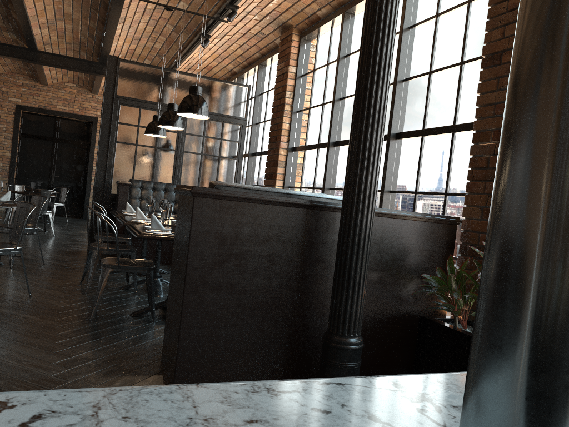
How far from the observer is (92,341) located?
136 inches

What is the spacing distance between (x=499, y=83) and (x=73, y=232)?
29.6 feet

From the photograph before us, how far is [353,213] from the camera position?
2868mm

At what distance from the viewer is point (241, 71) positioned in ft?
30.8

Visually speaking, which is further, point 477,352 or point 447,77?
point 447,77

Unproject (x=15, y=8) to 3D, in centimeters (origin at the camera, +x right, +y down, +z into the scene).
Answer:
(-392, -299, 717)

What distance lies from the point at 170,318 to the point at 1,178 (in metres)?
12.0

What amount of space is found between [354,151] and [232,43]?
6.26 meters

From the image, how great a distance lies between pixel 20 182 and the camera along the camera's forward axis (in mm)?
13405

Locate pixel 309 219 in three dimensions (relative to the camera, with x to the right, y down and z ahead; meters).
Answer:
(0.15, 0.04, 3.09)

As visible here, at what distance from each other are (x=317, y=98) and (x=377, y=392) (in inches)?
240

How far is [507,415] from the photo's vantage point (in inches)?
10.1

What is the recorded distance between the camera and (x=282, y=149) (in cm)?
697

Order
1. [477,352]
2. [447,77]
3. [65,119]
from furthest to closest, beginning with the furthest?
[65,119]
[447,77]
[477,352]

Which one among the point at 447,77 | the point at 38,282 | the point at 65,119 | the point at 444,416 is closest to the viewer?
the point at 444,416

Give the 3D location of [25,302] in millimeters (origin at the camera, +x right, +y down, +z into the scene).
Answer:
(-2261, 773, 4298)

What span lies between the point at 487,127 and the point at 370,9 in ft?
4.04

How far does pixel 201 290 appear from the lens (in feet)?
9.34

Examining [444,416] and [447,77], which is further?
[447,77]

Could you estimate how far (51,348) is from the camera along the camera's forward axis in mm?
3227

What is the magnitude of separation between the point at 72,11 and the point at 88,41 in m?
1.30

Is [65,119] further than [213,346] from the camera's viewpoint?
Yes

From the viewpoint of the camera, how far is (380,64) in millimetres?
2842
